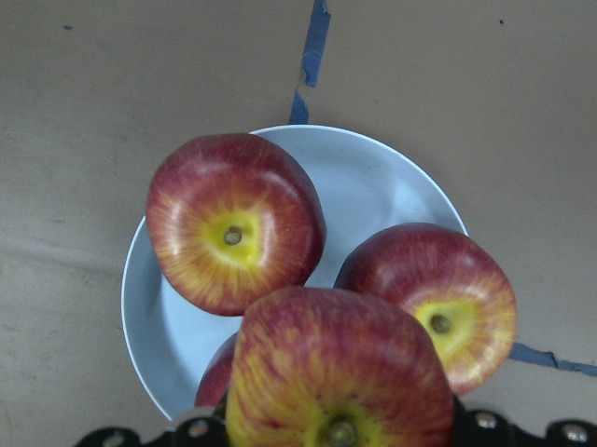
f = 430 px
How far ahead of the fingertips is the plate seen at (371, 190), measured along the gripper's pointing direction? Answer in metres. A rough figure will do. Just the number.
0.08
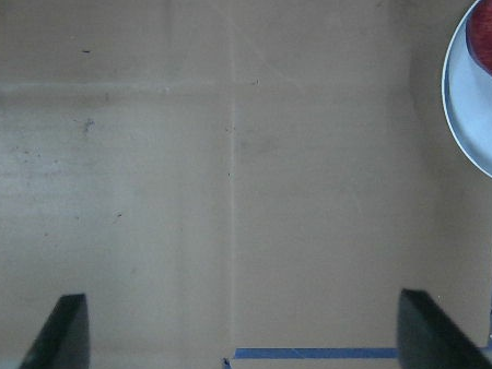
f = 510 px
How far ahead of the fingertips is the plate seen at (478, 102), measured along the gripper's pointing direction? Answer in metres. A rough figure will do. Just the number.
0.26
